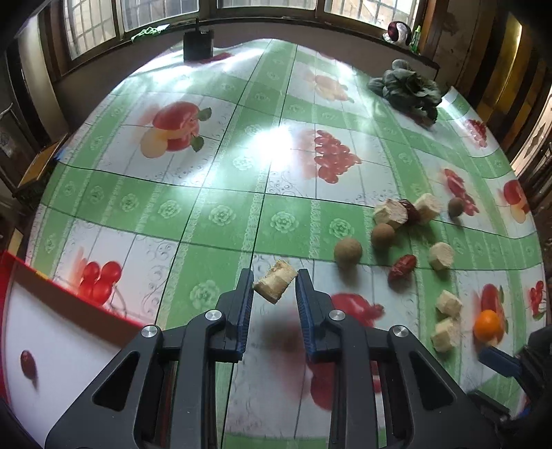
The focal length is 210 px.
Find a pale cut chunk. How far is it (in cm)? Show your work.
Pixel: (275, 282)
Opposite edges: (262, 296), (290, 264)
Span in pixels = √((290 - 262)² + (296 - 264)²) = 43 px
Physical span ≈ 2.4 cm
Depth = focal length · physical span / span in pixels = 210 · 2.4 / 43 = 11.7 cm
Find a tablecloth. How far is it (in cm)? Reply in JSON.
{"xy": [221, 214], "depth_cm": 17.7}
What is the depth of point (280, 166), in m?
0.210
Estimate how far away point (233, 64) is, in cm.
26.7
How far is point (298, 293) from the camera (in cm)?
10.5
